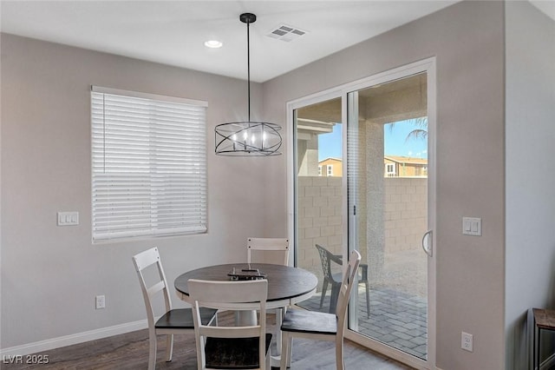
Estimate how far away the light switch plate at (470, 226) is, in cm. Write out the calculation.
Endpoints: (462, 226), (481, 226)
Actual size ≈ 13.0 cm
Apparent size = 481 − 462 = 19 px
Focal length ≈ 360 px
Depth = focal length × actual size / apparent size = 360 × 13.0 / 19 = 246.3 cm
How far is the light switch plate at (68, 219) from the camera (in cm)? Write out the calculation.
Endpoints: (57, 219), (79, 218)
Actual size ≈ 19.9 cm
Apparent size = √((79 − 57)² + (219 − 218)²) = 22 px
Depth = focal length × actual size / apparent size = 360 × 19.9 / 22 = 325.6 cm
